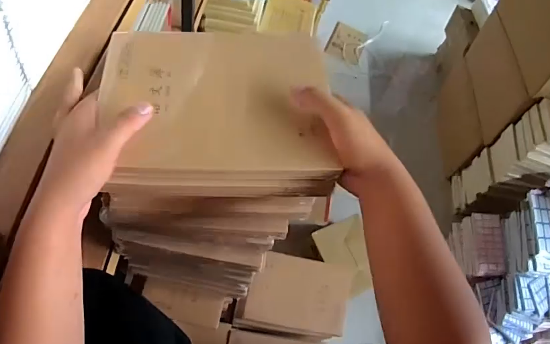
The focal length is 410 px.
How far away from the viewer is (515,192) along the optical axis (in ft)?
4.151

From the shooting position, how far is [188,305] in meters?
0.901

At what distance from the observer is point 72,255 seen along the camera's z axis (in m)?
0.333

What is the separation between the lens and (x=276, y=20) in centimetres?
142.2

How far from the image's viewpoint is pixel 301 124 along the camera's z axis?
0.435m

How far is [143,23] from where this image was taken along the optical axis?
31.04 inches

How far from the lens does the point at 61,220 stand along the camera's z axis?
31.9cm
